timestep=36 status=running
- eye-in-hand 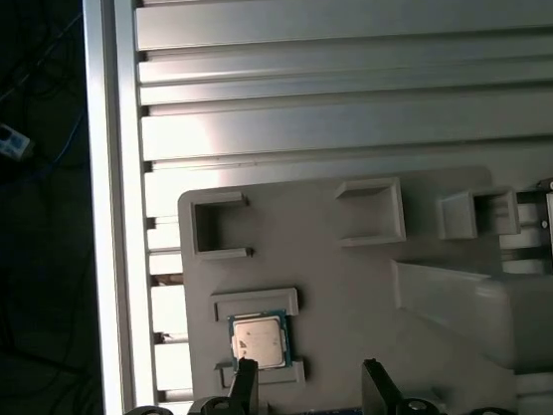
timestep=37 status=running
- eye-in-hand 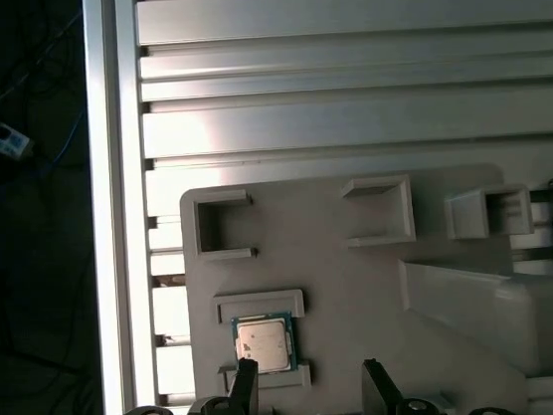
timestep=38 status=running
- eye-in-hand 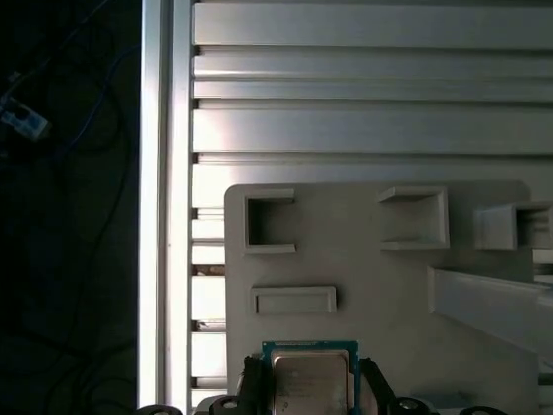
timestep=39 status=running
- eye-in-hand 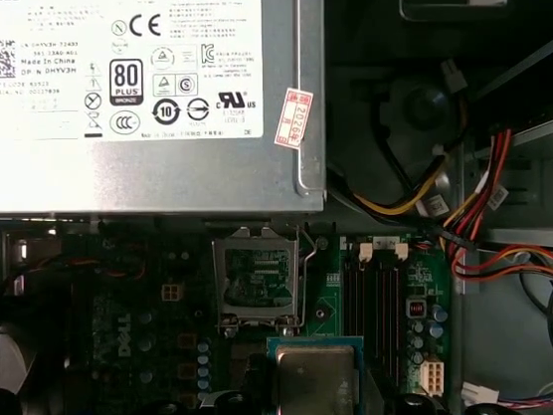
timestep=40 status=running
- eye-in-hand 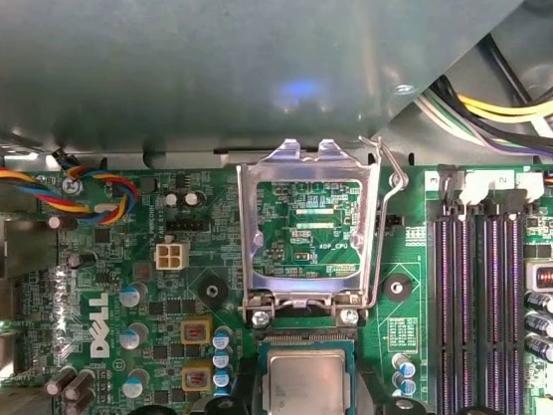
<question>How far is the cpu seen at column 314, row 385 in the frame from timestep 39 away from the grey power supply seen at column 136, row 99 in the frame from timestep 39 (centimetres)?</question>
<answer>12.0</answer>
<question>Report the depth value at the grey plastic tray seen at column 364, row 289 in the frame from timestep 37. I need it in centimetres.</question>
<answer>25.7</answer>
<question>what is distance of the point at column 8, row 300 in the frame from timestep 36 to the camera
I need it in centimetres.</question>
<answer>107.8</answer>
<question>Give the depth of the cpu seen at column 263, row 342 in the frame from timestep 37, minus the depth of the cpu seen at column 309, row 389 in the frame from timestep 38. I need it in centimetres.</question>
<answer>9.5</answer>
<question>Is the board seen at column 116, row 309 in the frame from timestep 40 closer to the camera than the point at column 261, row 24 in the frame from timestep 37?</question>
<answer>yes</answer>
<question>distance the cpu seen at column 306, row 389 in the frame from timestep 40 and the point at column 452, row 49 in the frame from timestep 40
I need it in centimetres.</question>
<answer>12.7</answer>
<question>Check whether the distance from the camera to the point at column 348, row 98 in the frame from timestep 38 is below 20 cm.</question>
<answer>no</answer>
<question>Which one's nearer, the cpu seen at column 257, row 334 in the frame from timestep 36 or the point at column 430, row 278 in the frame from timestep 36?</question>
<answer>point at column 430, row 278 in the frame from timestep 36</answer>
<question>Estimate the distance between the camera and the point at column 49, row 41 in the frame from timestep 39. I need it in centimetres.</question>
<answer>10.5</answer>
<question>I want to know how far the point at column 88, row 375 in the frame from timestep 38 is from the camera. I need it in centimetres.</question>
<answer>108.9</answer>
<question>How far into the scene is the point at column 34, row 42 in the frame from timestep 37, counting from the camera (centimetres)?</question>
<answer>113.6</answer>
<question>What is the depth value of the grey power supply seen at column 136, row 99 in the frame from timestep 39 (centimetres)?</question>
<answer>10.4</answer>
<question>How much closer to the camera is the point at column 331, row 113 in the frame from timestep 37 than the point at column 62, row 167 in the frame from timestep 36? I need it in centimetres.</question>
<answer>84.0</answer>
